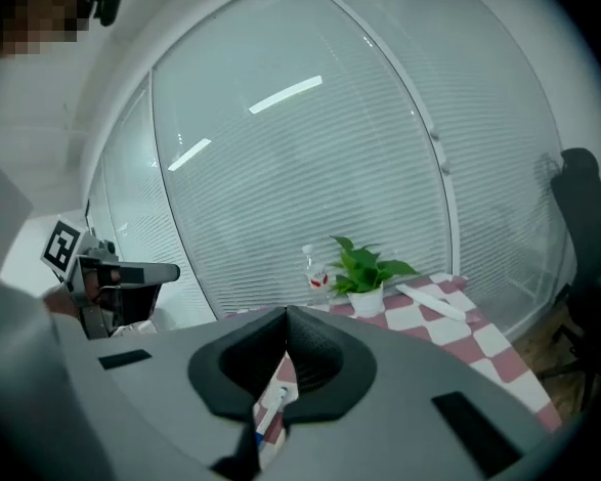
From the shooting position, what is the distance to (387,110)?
36.6 centimetres

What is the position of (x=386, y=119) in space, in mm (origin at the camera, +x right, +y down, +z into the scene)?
(282, -378, 377)

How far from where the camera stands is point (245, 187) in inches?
21.29

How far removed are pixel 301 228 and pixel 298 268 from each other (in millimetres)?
155

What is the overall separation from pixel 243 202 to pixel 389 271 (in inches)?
21.01

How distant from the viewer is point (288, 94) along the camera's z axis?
0.409m

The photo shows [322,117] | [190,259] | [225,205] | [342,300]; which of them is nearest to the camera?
[322,117]

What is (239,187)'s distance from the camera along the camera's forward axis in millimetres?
546

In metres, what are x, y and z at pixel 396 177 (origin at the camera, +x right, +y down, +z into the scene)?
(0.307, -0.193, 0.426)

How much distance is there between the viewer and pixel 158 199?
634 millimetres

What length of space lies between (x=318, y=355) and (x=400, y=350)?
0.132 feet

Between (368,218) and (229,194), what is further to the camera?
(229,194)

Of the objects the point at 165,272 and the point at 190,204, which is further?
the point at 190,204

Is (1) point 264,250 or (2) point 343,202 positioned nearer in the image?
(2) point 343,202

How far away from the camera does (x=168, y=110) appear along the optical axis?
1.620 ft

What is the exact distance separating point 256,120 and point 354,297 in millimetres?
667

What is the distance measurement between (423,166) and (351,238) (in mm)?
338

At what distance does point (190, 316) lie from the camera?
828mm

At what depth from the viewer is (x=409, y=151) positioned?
1.286ft

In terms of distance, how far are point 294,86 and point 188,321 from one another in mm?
1420

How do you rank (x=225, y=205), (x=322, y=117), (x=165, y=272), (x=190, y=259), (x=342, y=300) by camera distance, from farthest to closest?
1. (x=190, y=259)
2. (x=225, y=205)
3. (x=342, y=300)
4. (x=322, y=117)
5. (x=165, y=272)

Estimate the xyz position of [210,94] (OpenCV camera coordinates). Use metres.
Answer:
(-0.388, -0.640, 0.444)

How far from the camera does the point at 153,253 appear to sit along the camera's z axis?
2.492 feet
